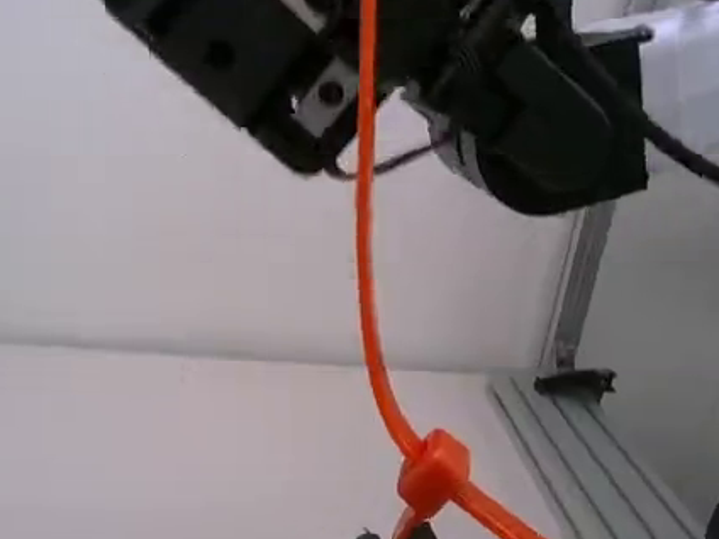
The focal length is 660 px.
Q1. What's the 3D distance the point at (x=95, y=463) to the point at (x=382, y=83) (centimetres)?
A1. 61.7 centimetres

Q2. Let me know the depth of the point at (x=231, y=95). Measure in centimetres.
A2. 15.5 centimetres

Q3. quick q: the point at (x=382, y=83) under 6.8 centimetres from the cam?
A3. nope

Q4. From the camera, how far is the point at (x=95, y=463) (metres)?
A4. 0.649 metres

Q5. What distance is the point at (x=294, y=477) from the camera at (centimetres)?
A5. 66.5 centimetres

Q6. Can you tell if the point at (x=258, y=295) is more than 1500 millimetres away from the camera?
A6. nope

